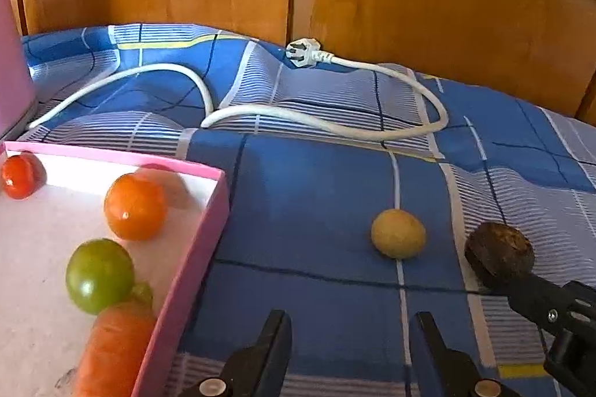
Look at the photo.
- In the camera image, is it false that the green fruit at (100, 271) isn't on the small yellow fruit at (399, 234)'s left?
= yes
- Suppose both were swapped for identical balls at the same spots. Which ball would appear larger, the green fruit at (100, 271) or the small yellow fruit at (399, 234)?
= the green fruit
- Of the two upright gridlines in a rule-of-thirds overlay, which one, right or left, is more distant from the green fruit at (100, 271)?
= right
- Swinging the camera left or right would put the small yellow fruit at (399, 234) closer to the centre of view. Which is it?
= right
